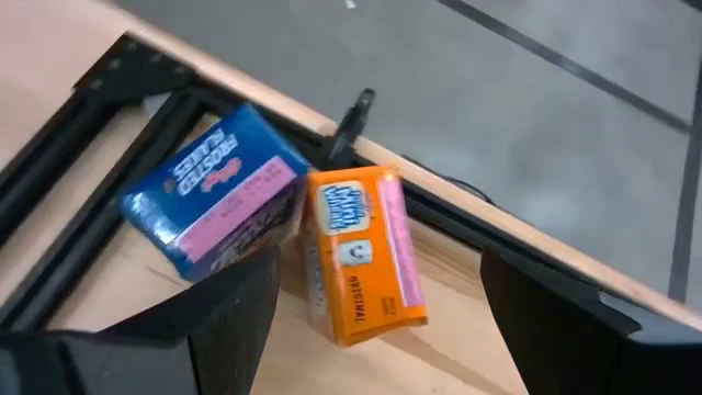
Tell me the distance from the viewpoint to the point at (588, 335). In metres, please. Number only.
0.065
Based on this photo, what's the distance between the blue box at pixel (214, 188) and the point at (393, 29), in metres? Number only.
1.509
What's the distance from my viewpoint to the point at (81, 77), in metres? Number only.
0.245
When you look at this picture and think about how far things are from the camera, which would you say is nearer, the blue box at pixel (214, 188) or the point at (65, 252)?
blue box at pixel (214, 188)
In this image, which is closer: the point at (593, 38) or the orange box at pixel (362, 255)?
orange box at pixel (362, 255)
I need to know: is the point at (670, 67) nearer the camera than the point at (393, 29) is?
no
